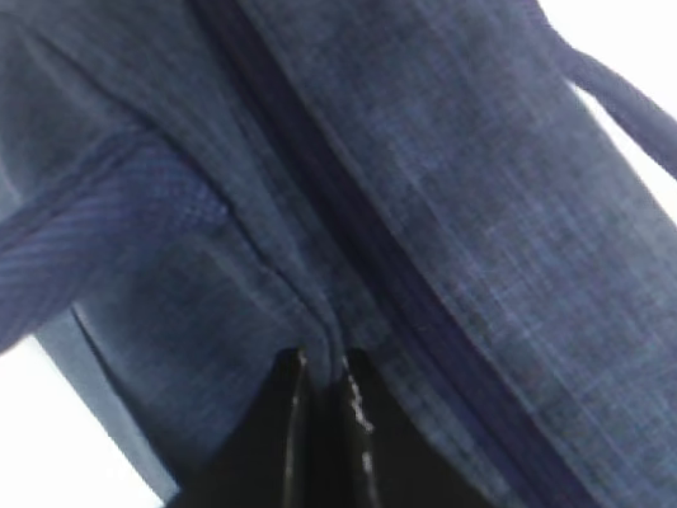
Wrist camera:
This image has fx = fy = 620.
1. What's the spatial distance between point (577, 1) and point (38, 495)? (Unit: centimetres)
Just about 36.5 centimetres.
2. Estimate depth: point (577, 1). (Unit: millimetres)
Somewhere near 353 millimetres.
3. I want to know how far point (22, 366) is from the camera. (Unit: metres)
It's about 0.263 metres away.
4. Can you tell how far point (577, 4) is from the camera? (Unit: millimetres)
That's 353 millimetres.
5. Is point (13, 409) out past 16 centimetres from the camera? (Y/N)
Y
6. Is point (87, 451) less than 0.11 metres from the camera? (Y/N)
N
